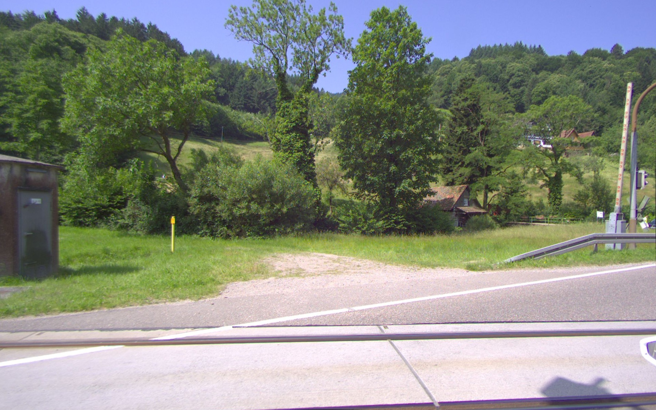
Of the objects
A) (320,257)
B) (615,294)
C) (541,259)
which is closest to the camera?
(615,294)

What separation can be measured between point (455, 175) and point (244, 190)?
44681mm

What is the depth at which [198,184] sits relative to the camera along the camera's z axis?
2014cm

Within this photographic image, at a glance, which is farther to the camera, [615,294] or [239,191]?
[239,191]

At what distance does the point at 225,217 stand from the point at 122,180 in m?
10.6

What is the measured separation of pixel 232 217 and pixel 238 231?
993 mm

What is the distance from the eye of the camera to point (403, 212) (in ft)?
94.2

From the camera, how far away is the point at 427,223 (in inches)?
1145

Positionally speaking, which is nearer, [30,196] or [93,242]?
[30,196]

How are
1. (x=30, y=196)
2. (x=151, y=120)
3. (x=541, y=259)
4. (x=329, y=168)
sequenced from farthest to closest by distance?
(x=329, y=168), (x=151, y=120), (x=541, y=259), (x=30, y=196)

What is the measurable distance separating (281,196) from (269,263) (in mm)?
10045

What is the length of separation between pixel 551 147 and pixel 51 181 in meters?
67.3

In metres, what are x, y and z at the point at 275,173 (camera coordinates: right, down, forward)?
(-2.95, -1.78, 18.15)

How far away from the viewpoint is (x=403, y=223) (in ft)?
94.9

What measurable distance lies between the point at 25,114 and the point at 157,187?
11.7m

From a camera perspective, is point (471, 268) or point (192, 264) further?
point (192, 264)

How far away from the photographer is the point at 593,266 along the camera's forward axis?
27.2 ft

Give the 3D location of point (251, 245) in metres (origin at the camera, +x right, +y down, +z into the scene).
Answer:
(-3.55, 1.66, 15.20)

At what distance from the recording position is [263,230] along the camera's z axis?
63.3 feet

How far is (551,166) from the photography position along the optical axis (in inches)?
2203

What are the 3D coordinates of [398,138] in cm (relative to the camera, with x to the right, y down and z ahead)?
(578, -561, 2842)

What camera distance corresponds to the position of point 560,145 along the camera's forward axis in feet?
186

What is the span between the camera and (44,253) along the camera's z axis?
737cm
